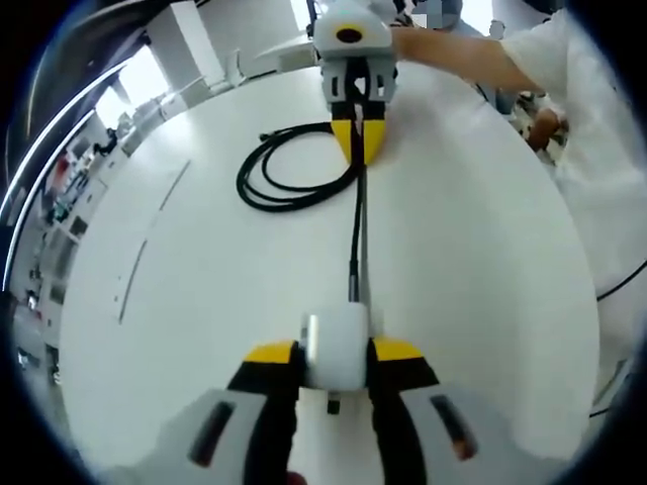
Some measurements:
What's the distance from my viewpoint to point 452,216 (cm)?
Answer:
16.0 cm
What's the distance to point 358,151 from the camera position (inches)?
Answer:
8.0 in
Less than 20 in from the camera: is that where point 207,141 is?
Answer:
yes
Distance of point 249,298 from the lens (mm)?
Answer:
156 mm
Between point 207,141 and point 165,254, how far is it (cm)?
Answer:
24.7 cm
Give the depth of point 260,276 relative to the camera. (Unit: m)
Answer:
0.165 m
